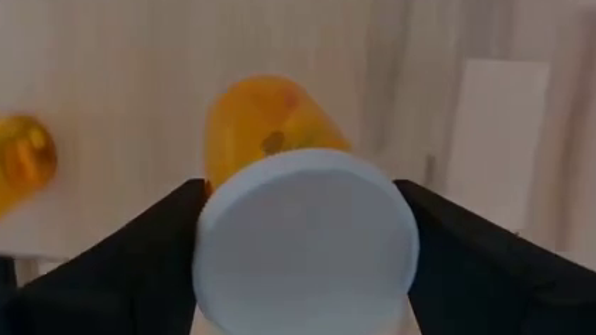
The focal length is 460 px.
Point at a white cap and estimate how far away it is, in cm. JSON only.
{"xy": [307, 260], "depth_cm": 8.7}
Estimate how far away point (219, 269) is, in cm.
8.6
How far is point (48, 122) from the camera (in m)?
0.207
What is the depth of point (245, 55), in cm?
19.0
